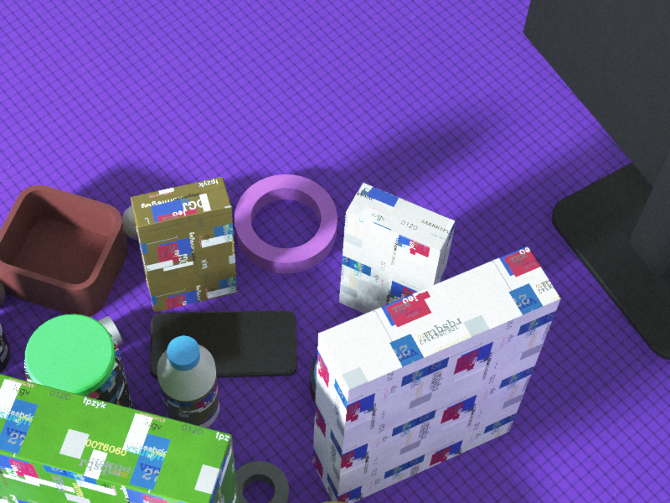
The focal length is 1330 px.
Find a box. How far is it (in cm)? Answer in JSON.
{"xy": [187, 243], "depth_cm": 129.2}
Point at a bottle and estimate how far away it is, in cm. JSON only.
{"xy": [188, 382], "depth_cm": 124.4}
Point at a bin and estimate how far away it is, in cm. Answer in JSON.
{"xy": [61, 250], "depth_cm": 142.5}
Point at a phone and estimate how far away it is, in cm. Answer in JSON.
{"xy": [233, 340], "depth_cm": 137.3}
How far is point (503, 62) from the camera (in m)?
1.573
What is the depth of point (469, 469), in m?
1.321
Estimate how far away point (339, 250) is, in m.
1.440
